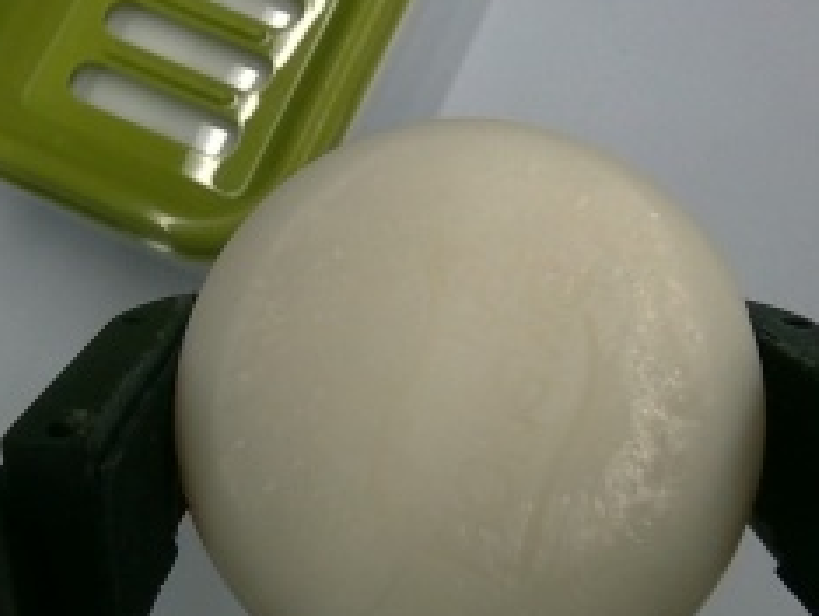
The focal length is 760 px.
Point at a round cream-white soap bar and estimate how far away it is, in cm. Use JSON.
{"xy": [474, 393], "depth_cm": 7.3}
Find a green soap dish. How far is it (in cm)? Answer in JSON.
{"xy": [138, 33], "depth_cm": 17.7}
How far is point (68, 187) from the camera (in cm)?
14.3
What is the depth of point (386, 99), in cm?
18.9
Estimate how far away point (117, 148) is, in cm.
17.2
